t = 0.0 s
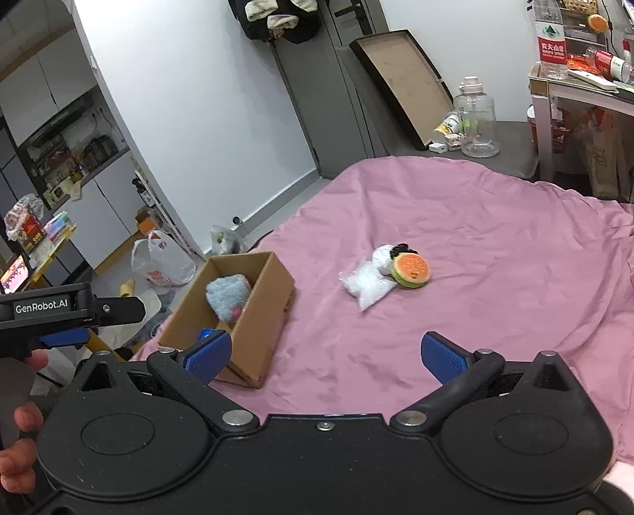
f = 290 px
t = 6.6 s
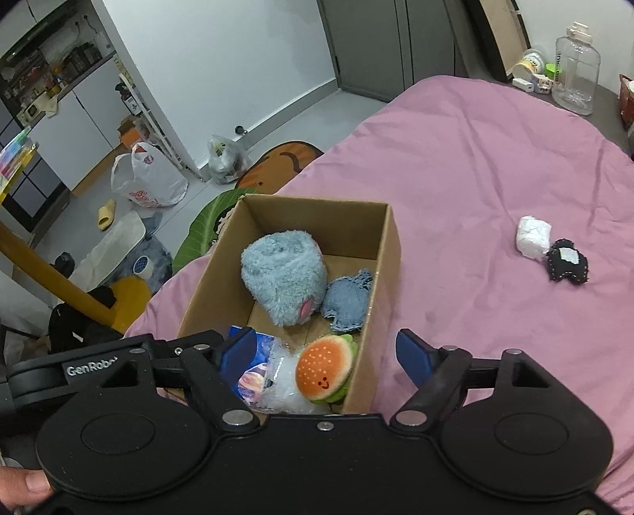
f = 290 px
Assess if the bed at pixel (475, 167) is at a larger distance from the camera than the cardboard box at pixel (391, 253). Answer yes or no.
yes
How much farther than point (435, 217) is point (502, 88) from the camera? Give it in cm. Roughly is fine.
9 cm
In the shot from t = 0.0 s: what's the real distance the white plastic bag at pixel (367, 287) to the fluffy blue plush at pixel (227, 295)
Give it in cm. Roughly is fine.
22 cm
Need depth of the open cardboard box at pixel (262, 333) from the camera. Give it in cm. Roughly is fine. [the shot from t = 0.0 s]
41 cm
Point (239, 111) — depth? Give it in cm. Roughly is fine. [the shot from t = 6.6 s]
119 cm
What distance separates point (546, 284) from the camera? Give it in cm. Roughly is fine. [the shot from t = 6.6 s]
25 cm
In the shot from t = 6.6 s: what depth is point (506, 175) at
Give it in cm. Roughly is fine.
34 cm
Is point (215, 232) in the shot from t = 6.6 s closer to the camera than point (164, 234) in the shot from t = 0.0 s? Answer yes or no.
yes
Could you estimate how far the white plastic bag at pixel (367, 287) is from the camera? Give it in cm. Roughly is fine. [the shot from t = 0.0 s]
44 cm
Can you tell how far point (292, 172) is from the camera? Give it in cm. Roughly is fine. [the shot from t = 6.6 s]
115 cm
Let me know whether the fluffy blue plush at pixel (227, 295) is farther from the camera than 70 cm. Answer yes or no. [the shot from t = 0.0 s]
no
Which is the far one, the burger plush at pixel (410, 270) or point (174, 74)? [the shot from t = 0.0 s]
point (174, 74)
